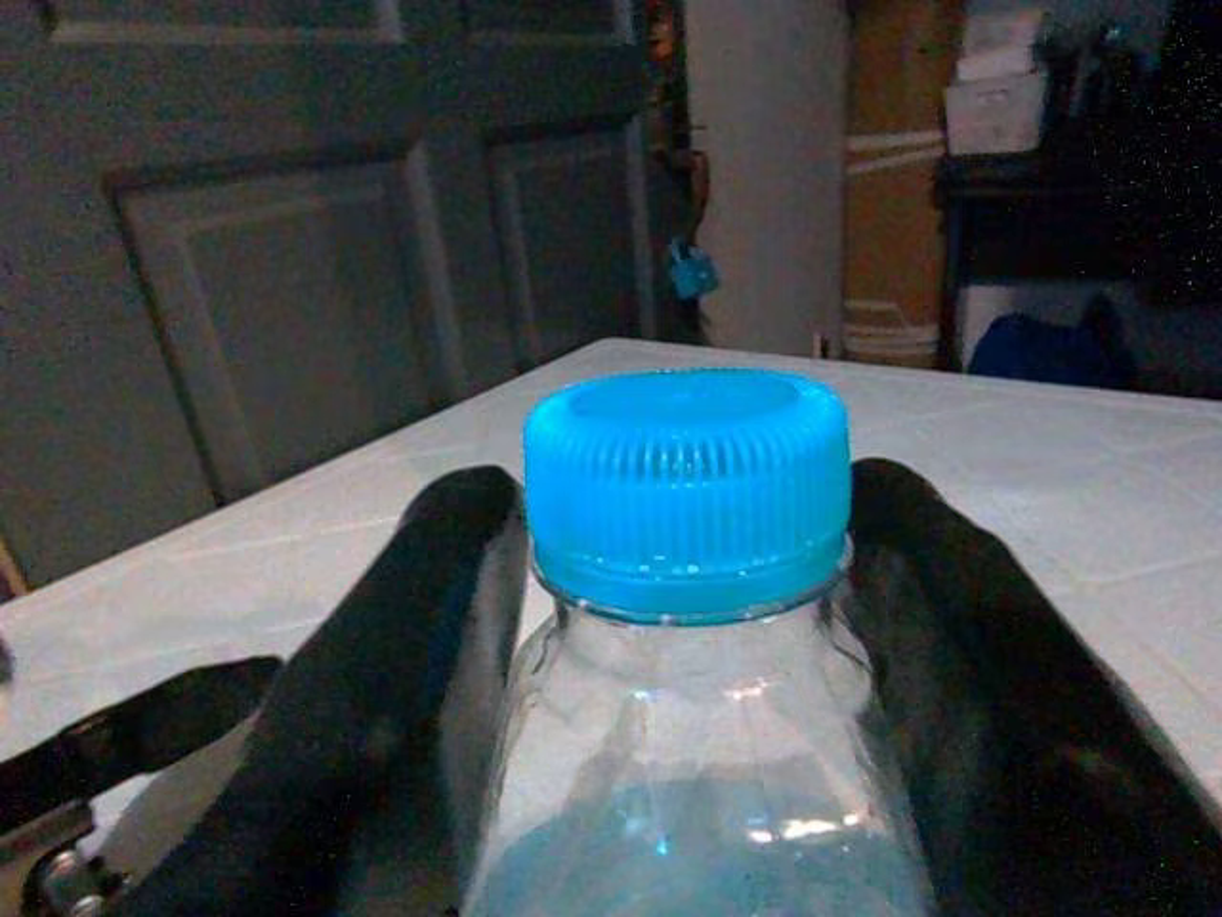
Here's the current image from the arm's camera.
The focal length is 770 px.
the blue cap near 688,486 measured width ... 0.03 m
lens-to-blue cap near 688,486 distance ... 0.07 m
